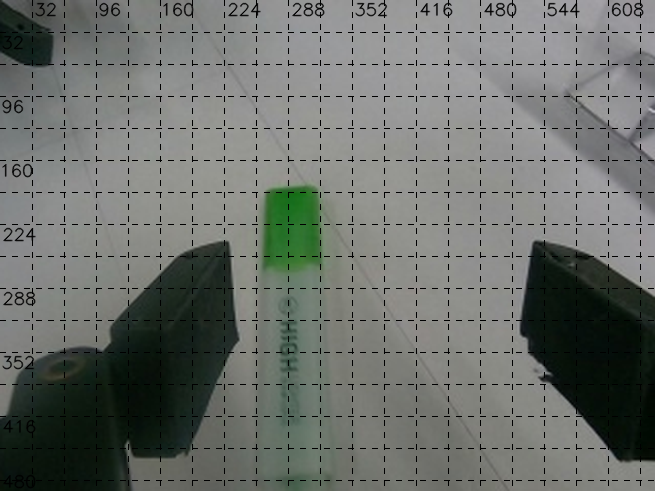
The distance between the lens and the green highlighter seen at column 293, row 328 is 16.1 centimeters.
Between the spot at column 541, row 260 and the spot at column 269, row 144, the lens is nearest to the spot at column 541, row 260.
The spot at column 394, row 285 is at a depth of 18.1 centimeters.
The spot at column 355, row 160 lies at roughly 21.5 centimeters from the camera.
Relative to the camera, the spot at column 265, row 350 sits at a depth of 15.9 centimeters.
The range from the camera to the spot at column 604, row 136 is 20.9 centimeters.
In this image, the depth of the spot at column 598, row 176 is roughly 19.8 centimeters.
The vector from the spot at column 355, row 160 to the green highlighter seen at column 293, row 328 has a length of 9.3 centimeters.
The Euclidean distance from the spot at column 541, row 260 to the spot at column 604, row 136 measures 15.9 centimeters.
